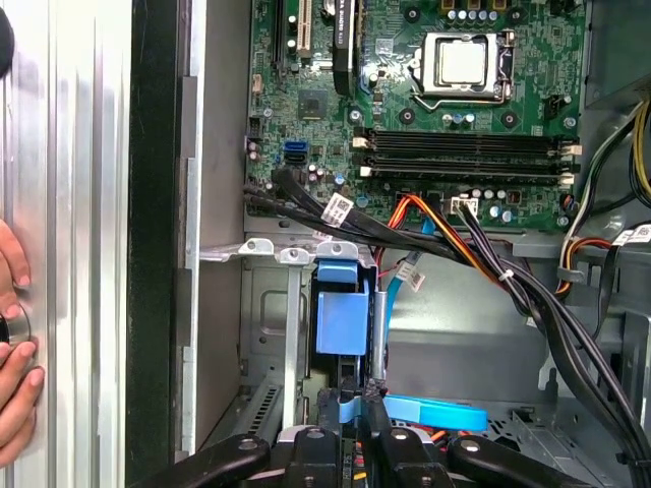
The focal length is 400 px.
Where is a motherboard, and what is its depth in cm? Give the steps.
Pixel: (441, 101)
Endpoints: (249, 103), (579, 116)
Apparent size = sqrt((579 - 249)^2 + (116 - 103)^2) = 330 px
True size: about 24.4 cm
Depth = focal length * true size / apparent size = 400 * 24.4 / 330 = 29.6 cm
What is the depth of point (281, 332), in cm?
32.8
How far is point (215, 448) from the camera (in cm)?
10.3
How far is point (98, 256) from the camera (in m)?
0.340
